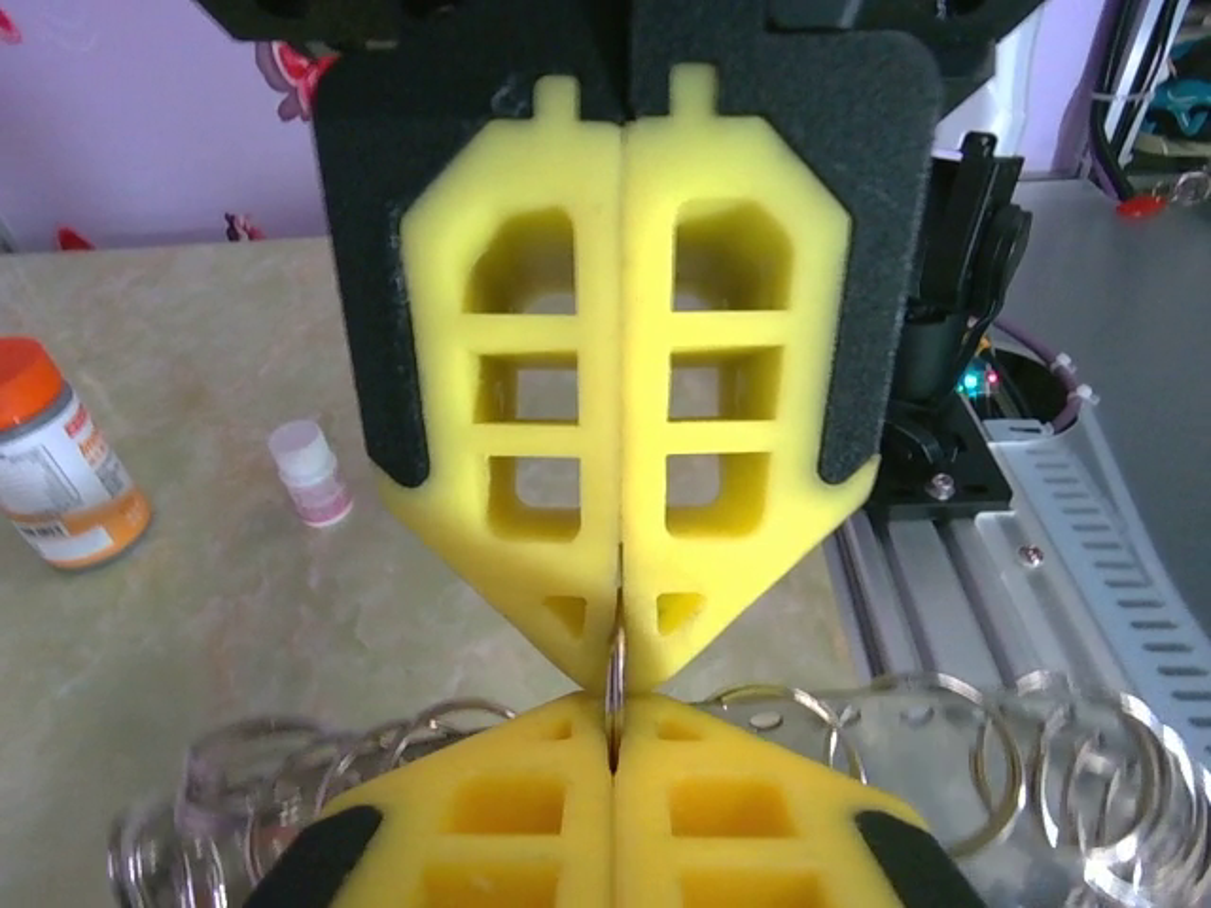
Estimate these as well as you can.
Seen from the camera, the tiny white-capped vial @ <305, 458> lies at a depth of 14 inches.
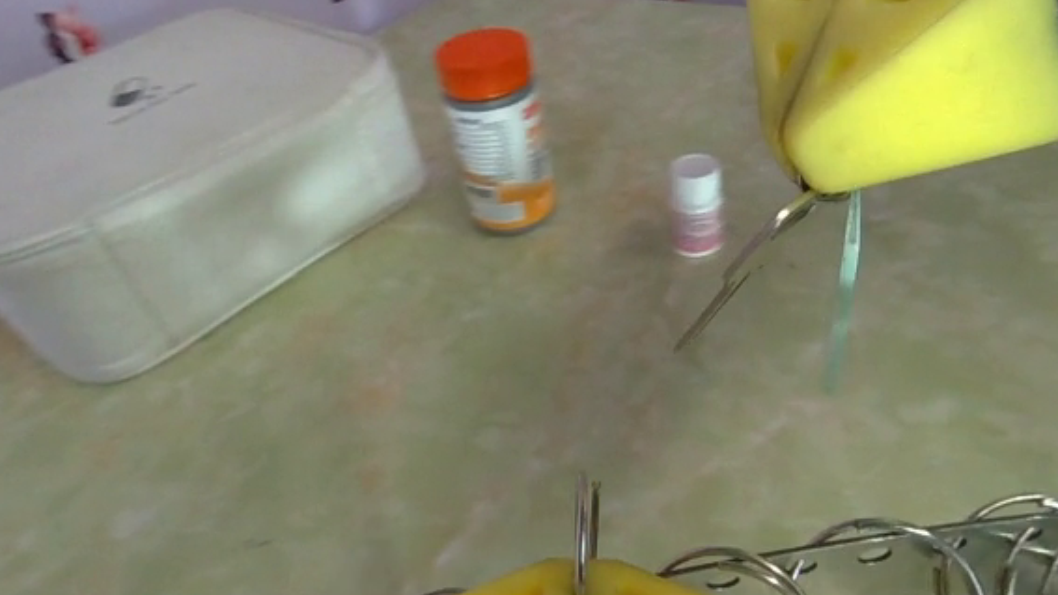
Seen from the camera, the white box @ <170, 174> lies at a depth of 15 inches.
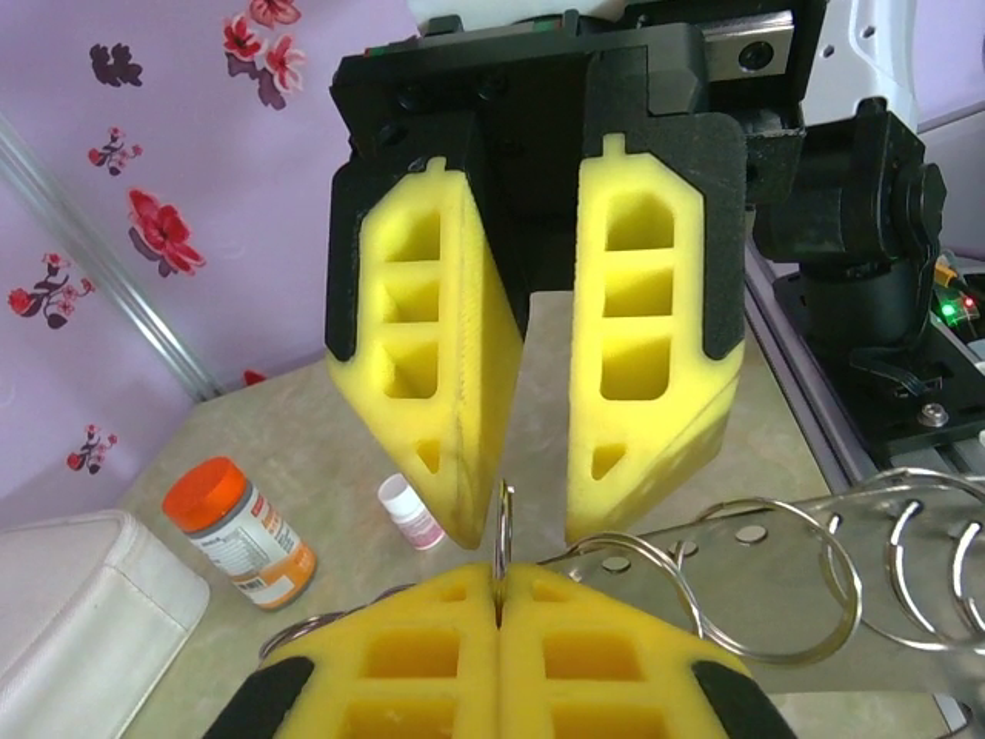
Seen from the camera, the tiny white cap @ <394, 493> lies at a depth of 16 inches.
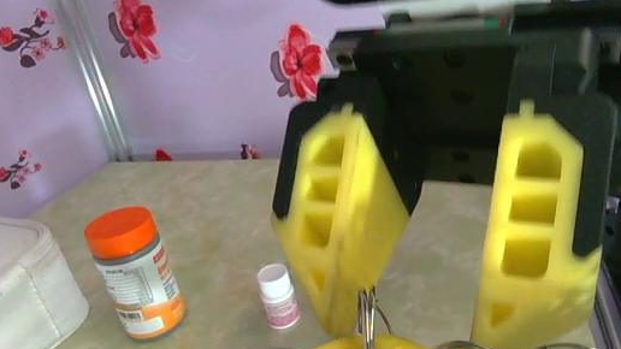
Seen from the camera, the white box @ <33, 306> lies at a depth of 15 inches.
